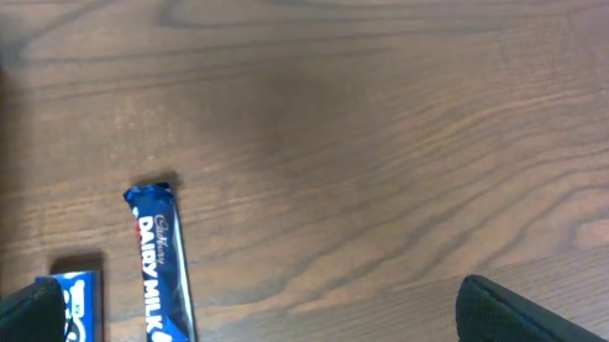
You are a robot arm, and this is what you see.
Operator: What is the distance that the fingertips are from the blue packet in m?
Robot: Around 0.213 m
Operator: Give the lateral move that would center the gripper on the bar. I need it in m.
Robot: Left 0.060 m
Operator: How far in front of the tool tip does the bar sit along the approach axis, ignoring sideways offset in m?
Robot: Around 0.132 m
